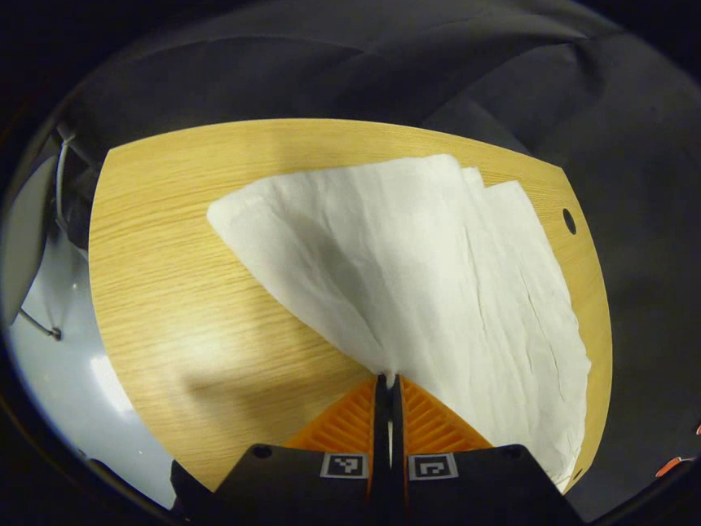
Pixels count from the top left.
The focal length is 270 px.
Using depth, how far is the point at (303, 304) from the point at (311, 364)? Answer: 1.6in
What's the distance from my viewpoint to the wooden table at (193, 304)? Answer: 5.1in
What is the depth value of the point at (311, 364)? Answer: 5.6in
Relative to the point at (407, 402), how far back does the point at (303, 304) sit? Answer: 1.5in
how much further back is the point at (193, 280) compared to the point at (303, 459) Answer: 2.9in
